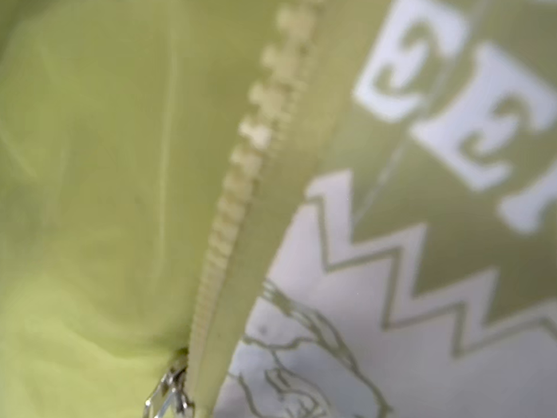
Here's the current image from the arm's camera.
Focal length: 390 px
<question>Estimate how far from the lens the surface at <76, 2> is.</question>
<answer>Approximately 0.076 meters</answer>
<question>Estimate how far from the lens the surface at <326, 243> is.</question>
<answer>Approximately 0.071 meters</answer>
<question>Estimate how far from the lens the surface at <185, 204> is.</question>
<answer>Approximately 0.086 meters</answer>
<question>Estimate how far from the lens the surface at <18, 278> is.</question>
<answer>Approximately 0.107 meters</answer>
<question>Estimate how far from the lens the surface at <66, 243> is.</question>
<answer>Approximately 0.098 meters</answer>
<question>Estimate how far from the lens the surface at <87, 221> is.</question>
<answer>Approximately 0.094 meters</answer>
